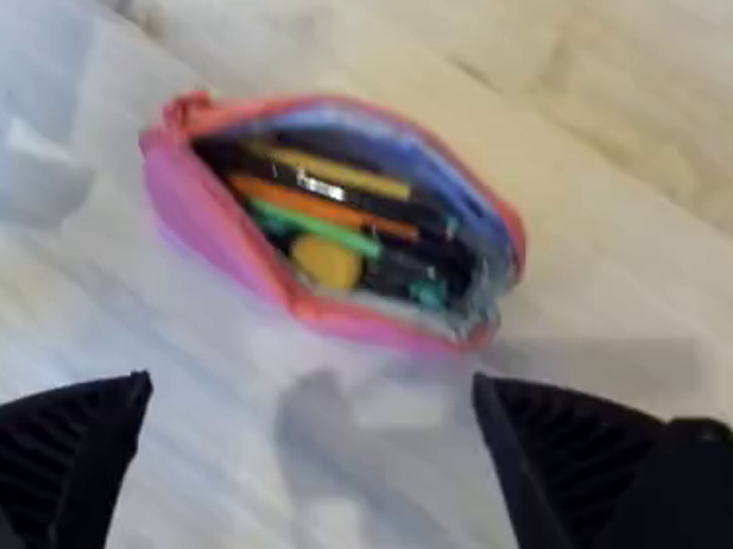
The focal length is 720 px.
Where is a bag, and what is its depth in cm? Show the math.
Location: (255, 277)
Endpoints: (164, 110), (494, 301)
Span in pixels = √((494 - 164)² + (301 - 110)²) = 381 px
Real span ≈ 20.1 cm
Distance from the camera = focal length · real span / span in pixels = 720 · 20.1 / 381 = 38.0 cm
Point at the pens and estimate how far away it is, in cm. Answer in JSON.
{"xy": [326, 206], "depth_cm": 40.3}
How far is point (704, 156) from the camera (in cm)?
41.7
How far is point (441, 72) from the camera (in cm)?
43.7
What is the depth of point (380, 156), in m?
0.38
